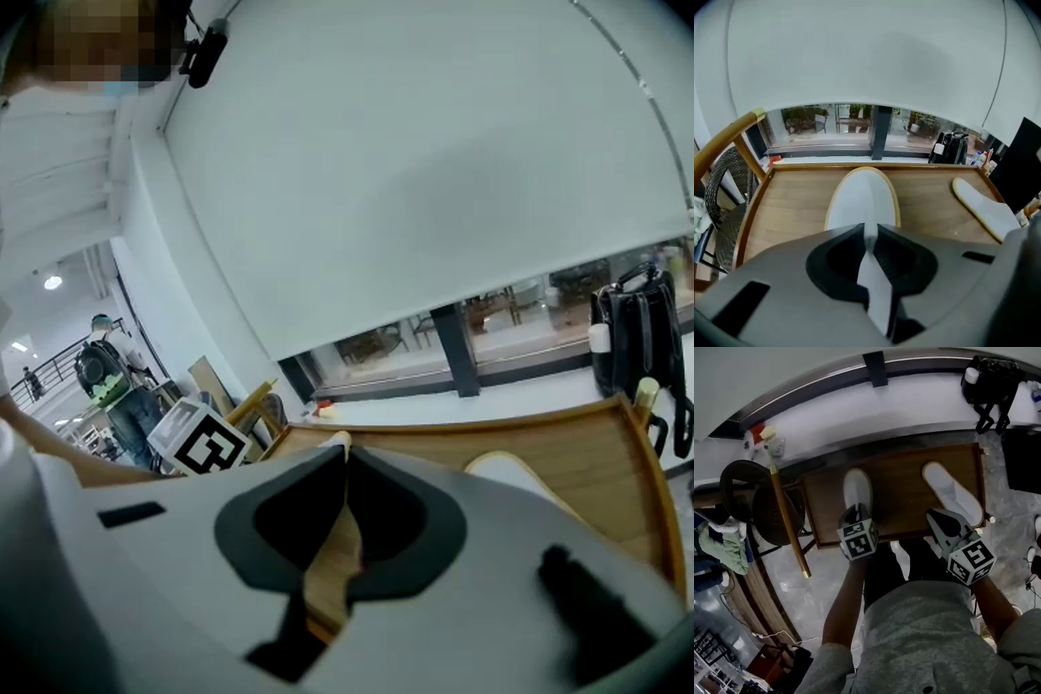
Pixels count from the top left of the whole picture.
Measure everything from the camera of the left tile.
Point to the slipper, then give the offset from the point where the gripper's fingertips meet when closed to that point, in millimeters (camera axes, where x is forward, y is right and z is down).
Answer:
[507, 471], offset (66, 185, 84)

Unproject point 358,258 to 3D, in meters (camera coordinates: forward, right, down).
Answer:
(0.595, 0.035, -0.271)

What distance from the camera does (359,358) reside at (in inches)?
52.51

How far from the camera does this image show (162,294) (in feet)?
3.654

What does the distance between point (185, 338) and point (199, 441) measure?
1.448 metres

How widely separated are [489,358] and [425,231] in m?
0.546

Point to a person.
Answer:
(108, 364)

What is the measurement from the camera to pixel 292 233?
66.3cm

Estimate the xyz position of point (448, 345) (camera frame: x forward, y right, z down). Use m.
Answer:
(0.624, 0.331, -0.007)

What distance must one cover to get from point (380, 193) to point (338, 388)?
97.7 centimetres

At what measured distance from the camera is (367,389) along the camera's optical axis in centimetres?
100.1

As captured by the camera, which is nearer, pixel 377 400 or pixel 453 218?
pixel 453 218

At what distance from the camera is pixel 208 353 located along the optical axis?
3.429 feet

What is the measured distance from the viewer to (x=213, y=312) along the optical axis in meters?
0.934

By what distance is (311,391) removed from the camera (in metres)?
1.278

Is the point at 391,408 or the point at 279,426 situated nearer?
the point at 279,426

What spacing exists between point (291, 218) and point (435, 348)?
2.829ft

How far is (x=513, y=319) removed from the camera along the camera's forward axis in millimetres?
722

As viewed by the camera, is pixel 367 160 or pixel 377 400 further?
pixel 377 400
